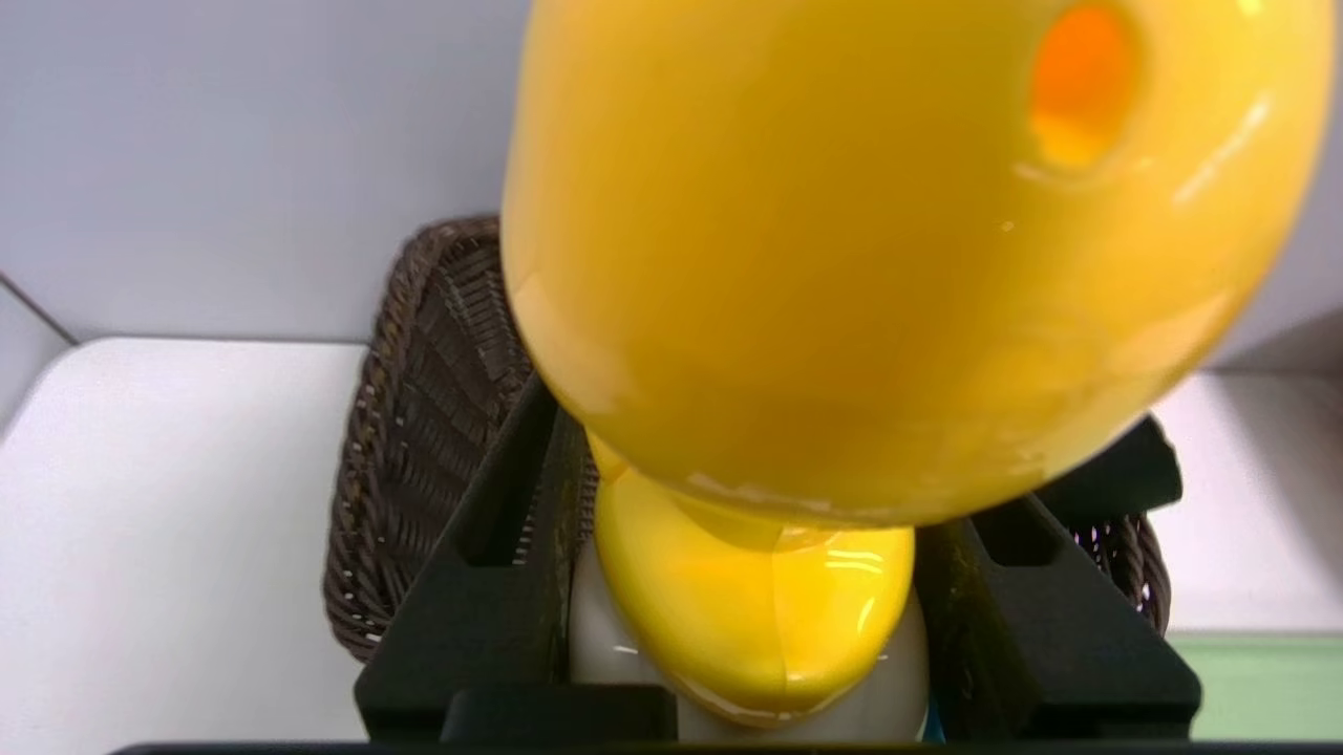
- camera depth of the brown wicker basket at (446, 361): 12.2 inches
